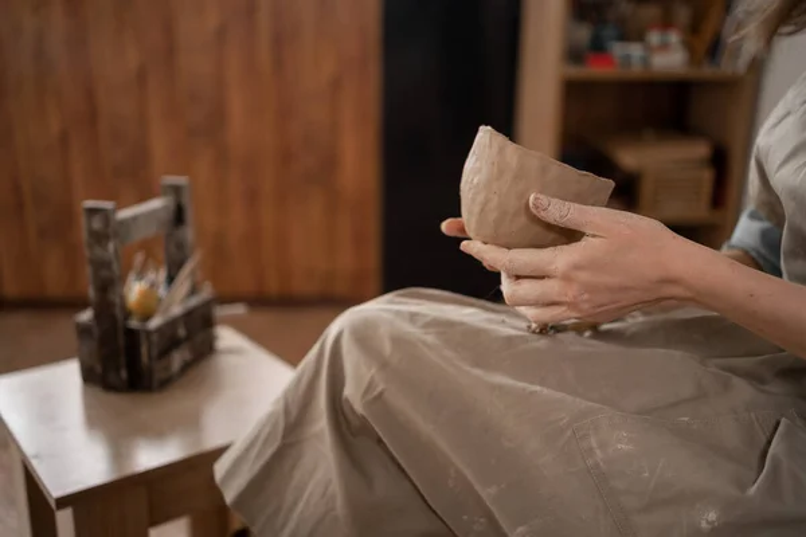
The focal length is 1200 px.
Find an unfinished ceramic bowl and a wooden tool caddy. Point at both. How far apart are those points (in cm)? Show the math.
Unfinished ceramic bowl: at (513, 188), depth ≈ 99.7 cm
Wooden tool caddy: at (105, 314), depth ≈ 130.5 cm
Gap in the image plane ≈ 43.1 cm
Depth gap = 130.5 - 99.7 = 30.8 cm
Total distance = √(gap in the image plane² + depth gap²) = √(43.1² + 30.8²) = 53.0 cm
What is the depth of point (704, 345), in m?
1.058
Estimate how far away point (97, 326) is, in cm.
131.3
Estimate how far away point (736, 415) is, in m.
0.956
